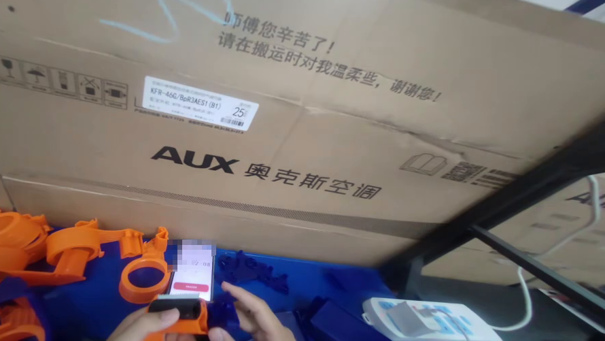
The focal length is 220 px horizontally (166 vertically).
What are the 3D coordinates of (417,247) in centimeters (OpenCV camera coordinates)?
(22.4, 21.7, 57.5)

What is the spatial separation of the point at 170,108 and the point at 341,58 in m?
0.221

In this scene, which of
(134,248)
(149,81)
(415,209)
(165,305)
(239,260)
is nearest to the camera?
(165,305)

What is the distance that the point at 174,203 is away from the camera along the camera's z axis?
0.338 metres

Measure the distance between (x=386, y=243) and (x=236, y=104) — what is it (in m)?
0.491

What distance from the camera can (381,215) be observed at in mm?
491

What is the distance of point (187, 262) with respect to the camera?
362 mm

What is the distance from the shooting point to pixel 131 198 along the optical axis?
306mm

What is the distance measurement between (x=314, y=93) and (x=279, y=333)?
35.6 cm

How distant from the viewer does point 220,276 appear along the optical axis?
0.373 meters

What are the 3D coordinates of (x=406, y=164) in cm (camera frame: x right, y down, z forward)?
(14.7, -1.0, 42.2)

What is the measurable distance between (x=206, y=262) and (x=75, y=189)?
0.302m

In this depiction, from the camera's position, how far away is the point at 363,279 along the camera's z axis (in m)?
0.560

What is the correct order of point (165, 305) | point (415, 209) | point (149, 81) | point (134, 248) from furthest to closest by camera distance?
point (415, 209)
point (134, 248)
point (149, 81)
point (165, 305)

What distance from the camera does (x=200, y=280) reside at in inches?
13.53

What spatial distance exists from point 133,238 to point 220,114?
36.3cm

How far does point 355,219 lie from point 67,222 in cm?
58.9

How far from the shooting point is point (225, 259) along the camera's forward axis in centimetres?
41.4

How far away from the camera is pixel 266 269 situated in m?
0.434

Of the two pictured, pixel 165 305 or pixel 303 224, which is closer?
pixel 165 305

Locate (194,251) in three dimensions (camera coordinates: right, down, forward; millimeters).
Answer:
(-212, 221, 395)

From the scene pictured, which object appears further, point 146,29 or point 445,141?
point 445,141

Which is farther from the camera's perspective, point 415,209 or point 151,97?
point 415,209
